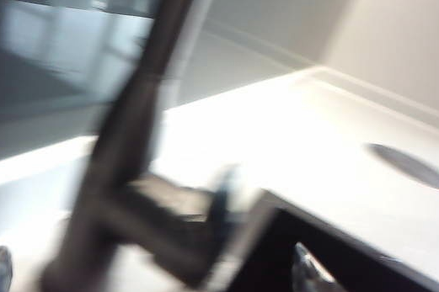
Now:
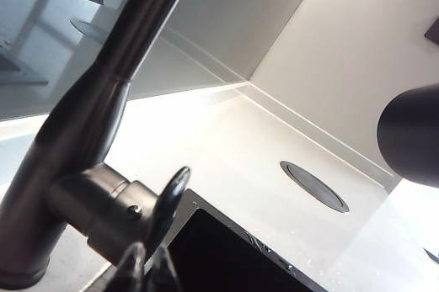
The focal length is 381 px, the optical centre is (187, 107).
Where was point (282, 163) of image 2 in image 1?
[371, 147]
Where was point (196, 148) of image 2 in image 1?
[269, 143]
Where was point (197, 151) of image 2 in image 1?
[271, 146]
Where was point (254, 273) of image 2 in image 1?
[356, 275]
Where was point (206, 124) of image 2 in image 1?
[278, 117]
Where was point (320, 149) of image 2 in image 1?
[414, 124]
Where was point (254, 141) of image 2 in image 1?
[335, 127]
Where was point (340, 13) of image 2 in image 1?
out of view
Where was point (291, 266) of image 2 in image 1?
[400, 261]
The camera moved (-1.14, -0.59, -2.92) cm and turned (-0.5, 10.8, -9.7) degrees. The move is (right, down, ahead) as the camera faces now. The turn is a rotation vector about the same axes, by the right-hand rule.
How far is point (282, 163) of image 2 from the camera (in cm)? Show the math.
In image 1: (371, 147)
Lens distortion: small
With the camera's turn undone = (371, 147) rotated by (0.5, -10.8, 9.7) degrees = (281, 164)
Disparity in x = 281 - 282 = -1 px, too small to triangulate
Depth: about 84.5 cm
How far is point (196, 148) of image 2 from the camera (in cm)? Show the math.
In image 1: (269, 143)
Lens distortion: small
With the camera's turn undone = (269, 143) rotated by (0.5, -10.8, 9.7) degrees = (189, 146)
Disparity in x = 189 - 196 = -7 px, too small to triangulate
Depth: about 62.9 cm
